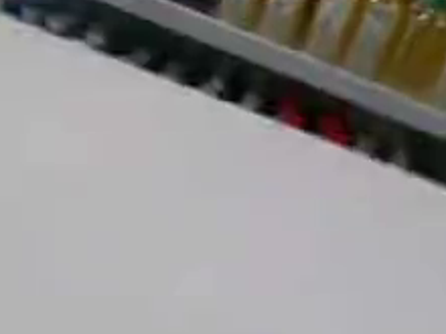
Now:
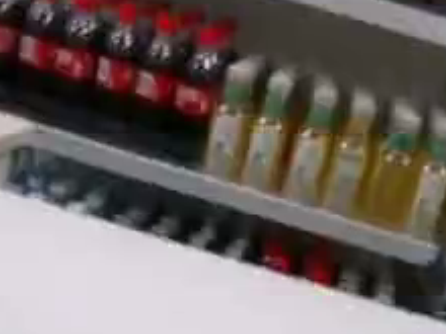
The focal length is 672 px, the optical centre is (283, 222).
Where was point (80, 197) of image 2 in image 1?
[79, 32]
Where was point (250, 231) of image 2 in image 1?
[264, 86]
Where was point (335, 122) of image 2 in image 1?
out of view
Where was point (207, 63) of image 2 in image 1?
out of view
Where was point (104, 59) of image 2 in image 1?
out of view
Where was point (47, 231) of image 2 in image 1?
[49, 66]
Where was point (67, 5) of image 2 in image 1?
out of view
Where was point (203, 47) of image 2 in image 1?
out of view
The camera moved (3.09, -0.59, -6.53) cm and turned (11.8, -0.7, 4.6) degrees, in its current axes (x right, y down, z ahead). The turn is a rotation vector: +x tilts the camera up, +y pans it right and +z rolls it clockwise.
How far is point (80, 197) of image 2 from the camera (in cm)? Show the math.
Match in image 1: (79, 32)
Lens distortion: small
Without the rotation = (79, 32) rotated by (-11.8, 0.7, -4.6) degrees = (86, 191)
Disparity in x = 86 − 80 = 6 px, too small to triangulate
Estimated depth ≈ 126.1 cm
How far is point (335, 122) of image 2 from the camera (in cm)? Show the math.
Match in image 1: out of view, so can't triangulate
Estimated depth ≈ 115.3 cm
